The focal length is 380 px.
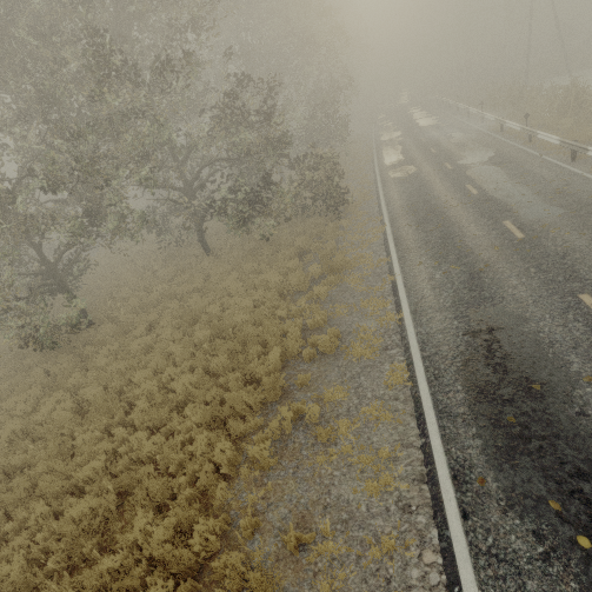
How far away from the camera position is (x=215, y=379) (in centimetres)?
1023

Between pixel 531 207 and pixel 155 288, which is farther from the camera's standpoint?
pixel 155 288

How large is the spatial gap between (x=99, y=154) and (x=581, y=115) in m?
24.2

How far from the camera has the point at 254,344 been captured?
421 inches

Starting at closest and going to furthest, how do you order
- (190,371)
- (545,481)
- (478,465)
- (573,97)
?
1. (545,481)
2. (478,465)
3. (190,371)
4. (573,97)

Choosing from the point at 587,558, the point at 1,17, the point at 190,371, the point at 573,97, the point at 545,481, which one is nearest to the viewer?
the point at 587,558

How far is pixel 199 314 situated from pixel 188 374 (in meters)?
4.08

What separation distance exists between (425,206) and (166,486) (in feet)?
47.3

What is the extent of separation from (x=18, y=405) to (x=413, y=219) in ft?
50.2

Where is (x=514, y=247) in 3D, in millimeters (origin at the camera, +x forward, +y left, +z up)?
(11020, -6226, 1334)

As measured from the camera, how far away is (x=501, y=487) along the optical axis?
5.20 meters

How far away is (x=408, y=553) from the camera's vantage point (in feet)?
16.0

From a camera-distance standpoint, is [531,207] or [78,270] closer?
[531,207]

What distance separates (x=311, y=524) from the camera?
5.68 m

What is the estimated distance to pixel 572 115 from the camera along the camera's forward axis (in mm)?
21949

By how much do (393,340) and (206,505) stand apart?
5.53m

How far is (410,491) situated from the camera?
5.71 m

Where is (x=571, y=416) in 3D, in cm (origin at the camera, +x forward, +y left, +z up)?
(584, -429, -189)

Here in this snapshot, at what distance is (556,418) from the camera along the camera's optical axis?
232 inches

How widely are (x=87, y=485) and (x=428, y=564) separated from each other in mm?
6906

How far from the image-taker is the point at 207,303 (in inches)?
552

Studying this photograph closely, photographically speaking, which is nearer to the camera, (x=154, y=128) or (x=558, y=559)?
(x=558, y=559)
